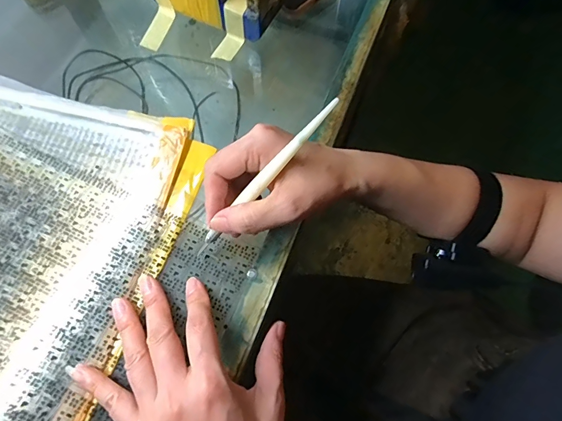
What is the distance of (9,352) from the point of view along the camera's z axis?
0.824ft

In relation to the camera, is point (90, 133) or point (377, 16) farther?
point (377, 16)

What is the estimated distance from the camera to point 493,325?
0.440 m

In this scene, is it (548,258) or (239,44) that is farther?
(239,44)

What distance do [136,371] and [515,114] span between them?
1841 millimetres

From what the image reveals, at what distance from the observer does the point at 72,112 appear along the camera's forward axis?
32.7 centimetres

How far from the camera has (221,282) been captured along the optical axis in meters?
0.279

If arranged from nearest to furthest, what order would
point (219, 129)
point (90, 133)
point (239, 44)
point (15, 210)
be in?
point (15, 210)
point (90, 133)
point (239, 44)
point (219, 129)

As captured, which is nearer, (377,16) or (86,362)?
(86,362)

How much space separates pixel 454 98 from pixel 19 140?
1.806 m

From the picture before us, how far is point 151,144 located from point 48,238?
0.359ft

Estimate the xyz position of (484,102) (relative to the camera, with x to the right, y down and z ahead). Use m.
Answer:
(0.905, -0.480, 1.634)

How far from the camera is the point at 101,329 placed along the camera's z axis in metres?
0.262

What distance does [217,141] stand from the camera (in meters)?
0.514

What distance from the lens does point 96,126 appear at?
0.320 meters

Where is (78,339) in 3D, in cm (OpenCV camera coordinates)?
(-14.4, 9.2, 25.8)

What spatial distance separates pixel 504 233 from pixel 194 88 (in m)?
0.451

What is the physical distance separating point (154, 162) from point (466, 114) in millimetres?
1796

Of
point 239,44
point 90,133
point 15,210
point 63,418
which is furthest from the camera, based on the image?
point 239,44

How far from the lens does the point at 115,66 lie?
1.766ft

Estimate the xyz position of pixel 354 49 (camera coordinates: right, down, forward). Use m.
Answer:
(0.074, -0.162, 0.370)

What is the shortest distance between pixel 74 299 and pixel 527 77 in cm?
169.5

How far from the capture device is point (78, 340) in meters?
0.258
